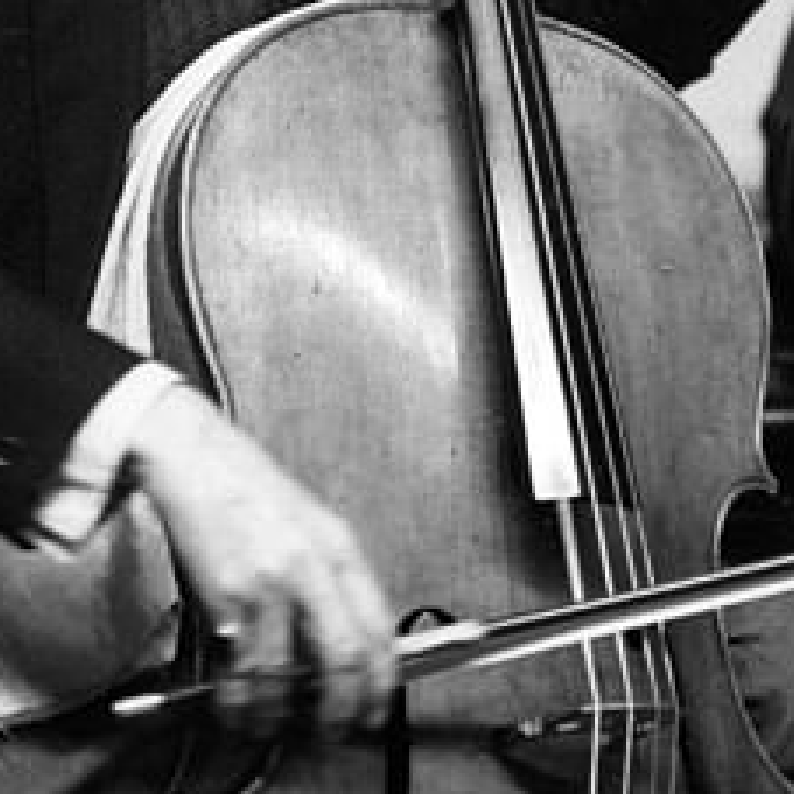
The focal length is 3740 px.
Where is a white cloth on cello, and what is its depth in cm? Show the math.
Location: (124, 561)
Opposite edges: (26, 722), (229, 36)
Size in pixels = sqrt((229 - 26)^2 + (722 - 36)^2) = 715 px
True size ≈ 37.5 cm
Distance = focal length * true size / size in pixels = 3740 * 37.5 / 715 = 196.2 cm
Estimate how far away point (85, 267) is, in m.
1.994
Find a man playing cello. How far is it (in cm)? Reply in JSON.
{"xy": [5, 120], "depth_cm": 199.7}
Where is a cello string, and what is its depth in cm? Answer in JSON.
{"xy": [557, 299], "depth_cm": 197.7}
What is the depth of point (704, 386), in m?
2.024
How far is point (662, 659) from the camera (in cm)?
194.3
